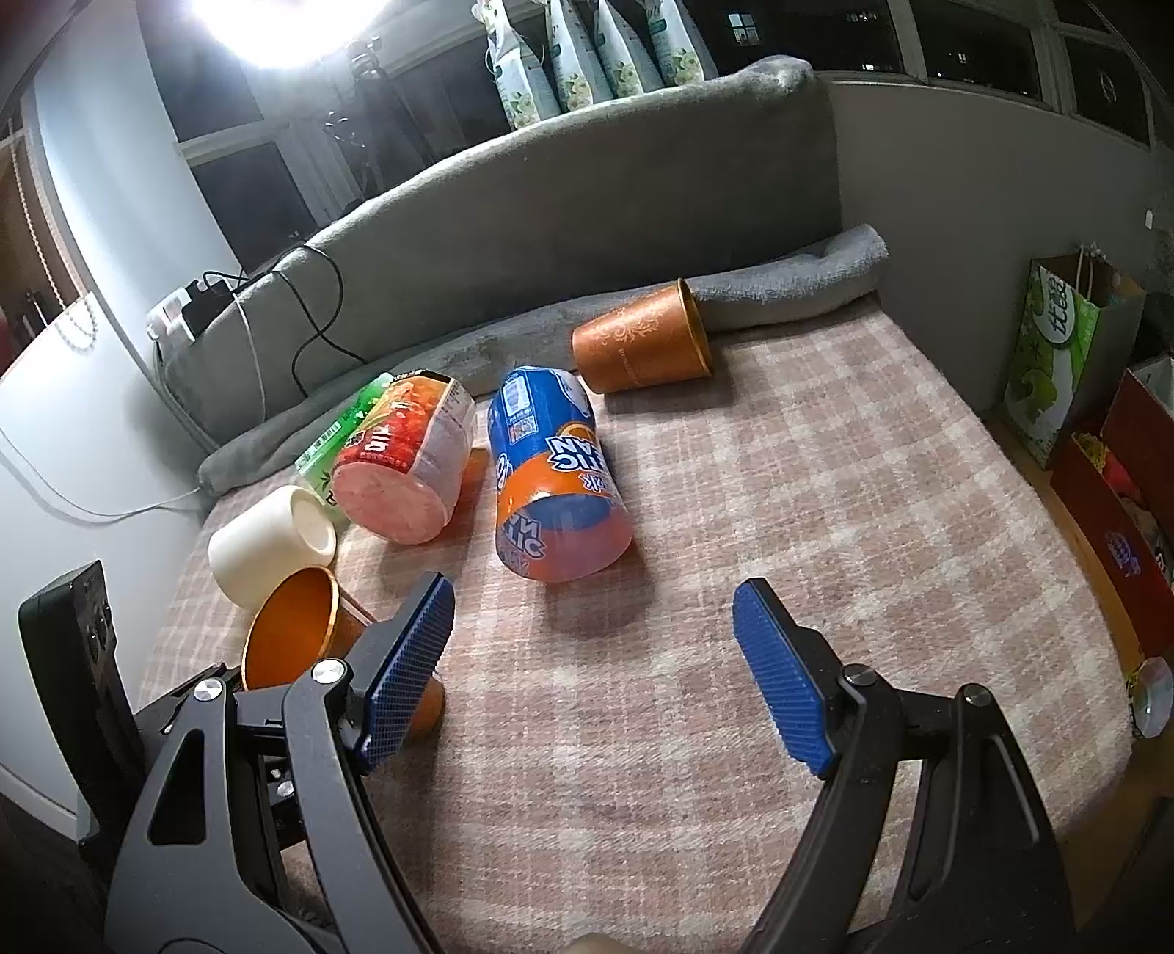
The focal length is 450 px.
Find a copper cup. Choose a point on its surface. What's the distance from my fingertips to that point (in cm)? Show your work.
Where the fingertips would meet: at (593, 588), depth ≈ 12.9 cm
Copper cup: at (654, 339), depth ≈ 27.3 cm
Ahead = object depth − fingertip depth = 27.3 − 12.9 = 14.4 cm
Right of the fingertips ≈ 3.9 cm
Down from the fingertips ≈ -11.4 cm
Distance = √(ahead² + right² + down²) = √(14.4² + 3.9² + (-11.4)²) = 18.8 cm
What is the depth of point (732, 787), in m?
0.134
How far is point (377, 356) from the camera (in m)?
0.419
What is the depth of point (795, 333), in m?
0.308
